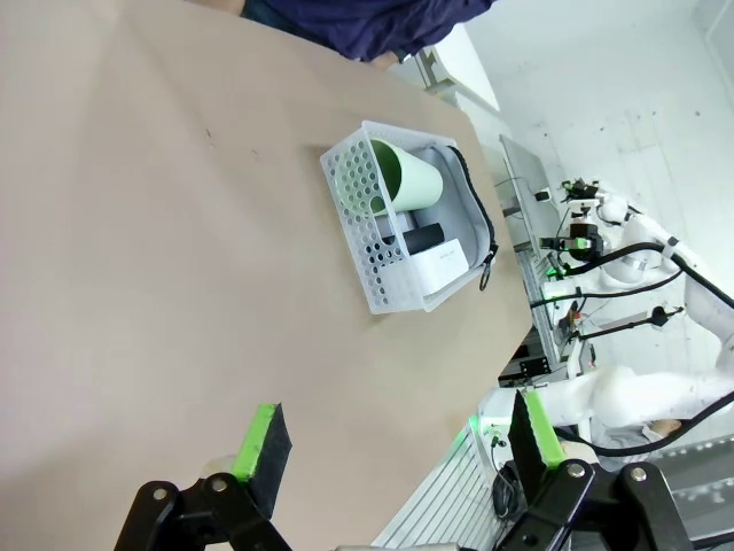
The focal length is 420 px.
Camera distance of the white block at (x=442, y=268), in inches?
19.3 in
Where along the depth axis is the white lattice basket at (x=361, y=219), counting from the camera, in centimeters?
45.2 cm
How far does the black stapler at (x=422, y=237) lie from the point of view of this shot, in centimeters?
50.6 cm
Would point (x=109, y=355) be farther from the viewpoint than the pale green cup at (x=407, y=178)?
no
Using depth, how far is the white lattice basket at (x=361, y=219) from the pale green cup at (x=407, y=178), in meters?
0.072 m
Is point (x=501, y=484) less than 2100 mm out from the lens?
yes
